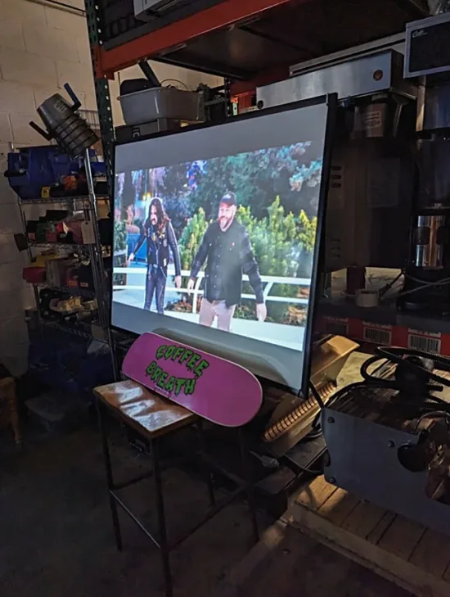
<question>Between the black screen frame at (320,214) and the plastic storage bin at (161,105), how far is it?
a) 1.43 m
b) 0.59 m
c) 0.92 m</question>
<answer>a</answer>
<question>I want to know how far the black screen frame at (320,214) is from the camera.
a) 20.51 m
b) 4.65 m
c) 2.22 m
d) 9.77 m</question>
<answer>c</answer>
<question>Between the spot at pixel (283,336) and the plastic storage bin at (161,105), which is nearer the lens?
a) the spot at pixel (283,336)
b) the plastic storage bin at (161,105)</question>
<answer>a</answer>
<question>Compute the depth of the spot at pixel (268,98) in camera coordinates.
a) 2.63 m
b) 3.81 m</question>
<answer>a</answer>
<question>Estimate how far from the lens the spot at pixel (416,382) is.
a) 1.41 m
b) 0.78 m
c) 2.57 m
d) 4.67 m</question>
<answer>c</answer>
